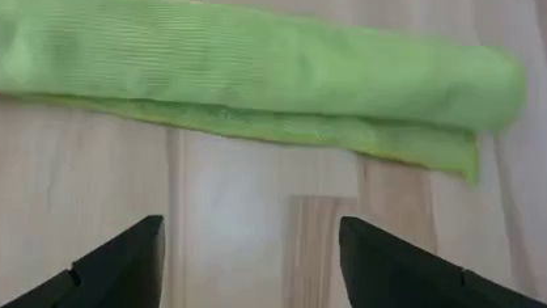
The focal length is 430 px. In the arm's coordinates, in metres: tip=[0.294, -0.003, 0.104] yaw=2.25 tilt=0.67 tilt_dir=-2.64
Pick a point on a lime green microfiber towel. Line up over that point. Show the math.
Lime green microfiber towel: at (224, 64)
Where the gripper would land: (209, 262)
Gap right in the picture ≈ 0.003 m
Gap up in the picture ≈ 0.089 m
Picture right, in the arm's axes = (cos(yaw), sin(yaw)) = (cos(2.25), sin(2.25)) = (-0.628, 0.778)
Picture up, in the arm's axes = (-sin(yaw), cos(yaw)) = (-0.778, -0.628)
Move = gap right × picture right + gap up × picture up = 0.003 × (-0.628, 0.778) + 0.089 × (-0.778, -0.628) = (-0.071, -0.054) m
Goal = tip + move = (0.294, -0.003) + (-0.071, -0.054) = (0.223, -0.057) m
Distance to move = √((-0.071)² + (-0.054)²) = 0.089 m
Lined up already (within 0.02 m)? 0.089 ≥ 0.02, so no
